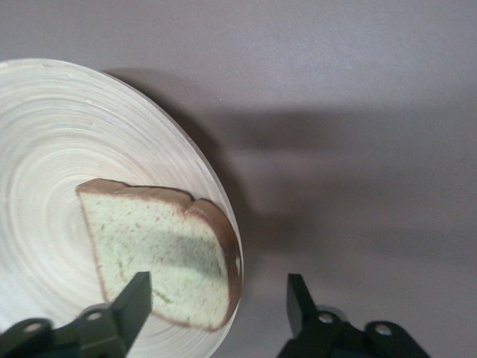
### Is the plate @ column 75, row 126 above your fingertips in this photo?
yes

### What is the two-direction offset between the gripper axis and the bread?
0.045 meters left, 0.014 meters up

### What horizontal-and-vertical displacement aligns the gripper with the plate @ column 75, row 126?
0.124 meters left, 0.095 meters up

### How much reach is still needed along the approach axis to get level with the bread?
0.053 meters

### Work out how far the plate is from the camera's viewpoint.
0.236 meters

